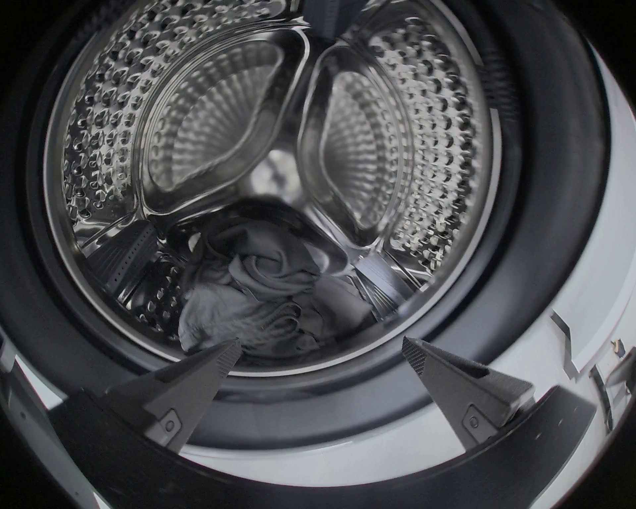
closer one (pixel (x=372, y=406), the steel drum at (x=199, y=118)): Pixel (x=372, y=406)
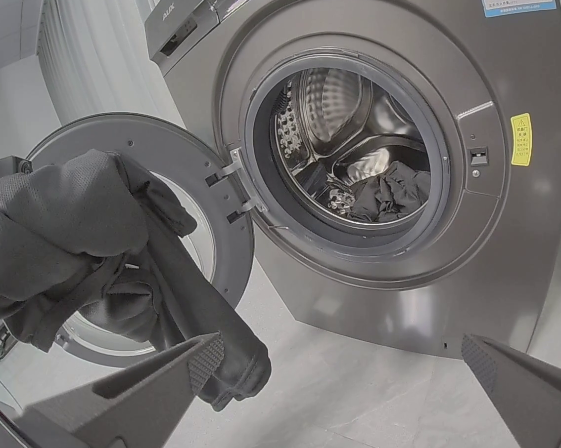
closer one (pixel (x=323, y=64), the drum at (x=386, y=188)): Pixel (x=323, y=64)
